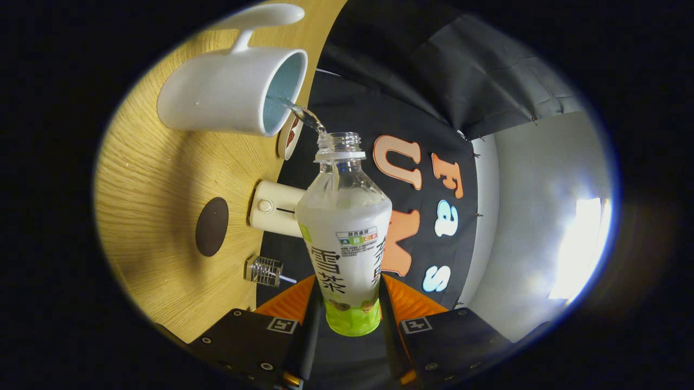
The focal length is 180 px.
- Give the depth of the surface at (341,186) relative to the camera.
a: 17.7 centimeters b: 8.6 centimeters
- b
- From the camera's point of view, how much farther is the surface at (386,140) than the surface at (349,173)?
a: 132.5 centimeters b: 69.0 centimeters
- b
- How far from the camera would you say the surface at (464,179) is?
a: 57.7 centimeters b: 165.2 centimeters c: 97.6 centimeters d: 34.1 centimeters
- c
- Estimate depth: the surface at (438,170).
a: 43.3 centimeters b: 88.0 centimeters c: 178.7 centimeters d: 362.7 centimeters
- b
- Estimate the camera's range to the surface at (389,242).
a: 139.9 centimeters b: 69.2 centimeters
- b
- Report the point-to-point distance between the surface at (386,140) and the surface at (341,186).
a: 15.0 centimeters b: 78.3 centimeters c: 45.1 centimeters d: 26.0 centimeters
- b
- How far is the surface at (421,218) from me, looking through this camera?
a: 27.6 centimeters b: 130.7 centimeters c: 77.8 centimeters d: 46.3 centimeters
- c
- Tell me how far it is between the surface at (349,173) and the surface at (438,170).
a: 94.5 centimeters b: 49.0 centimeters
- a
